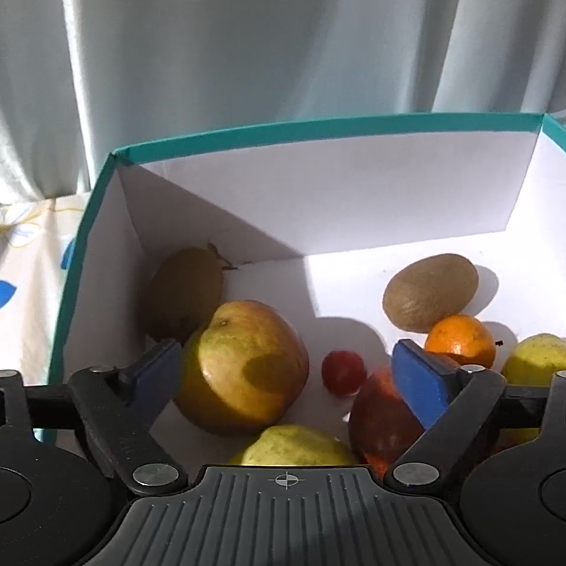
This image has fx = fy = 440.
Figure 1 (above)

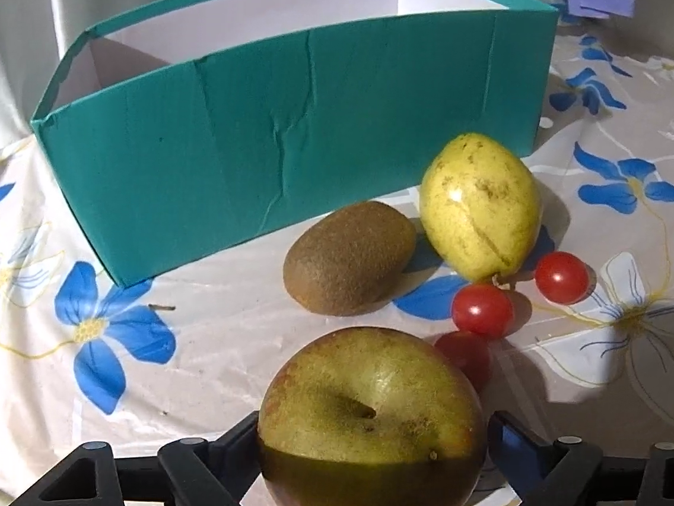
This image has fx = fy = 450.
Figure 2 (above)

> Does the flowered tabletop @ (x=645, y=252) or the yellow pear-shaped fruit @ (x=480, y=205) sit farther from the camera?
flowered tabletop
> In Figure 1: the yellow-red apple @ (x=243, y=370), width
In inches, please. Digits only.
2.1
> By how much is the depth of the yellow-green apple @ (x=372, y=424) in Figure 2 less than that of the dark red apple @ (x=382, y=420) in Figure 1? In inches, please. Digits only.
2.5
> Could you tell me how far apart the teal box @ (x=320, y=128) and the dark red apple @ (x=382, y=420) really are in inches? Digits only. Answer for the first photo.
6.3
